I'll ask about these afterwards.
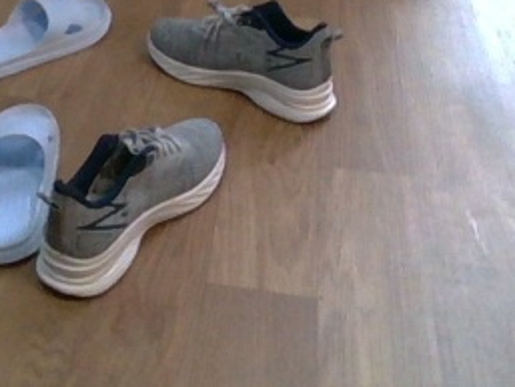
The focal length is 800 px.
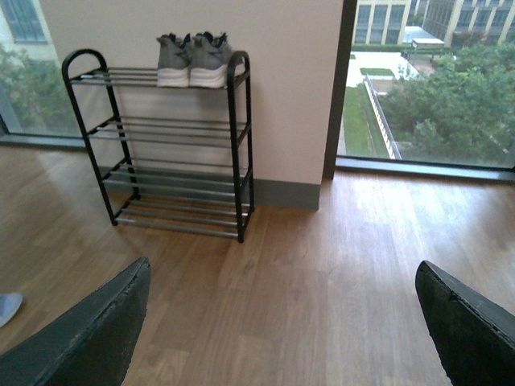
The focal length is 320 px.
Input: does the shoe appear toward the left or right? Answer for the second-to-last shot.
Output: left
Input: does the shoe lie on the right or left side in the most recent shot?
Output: left
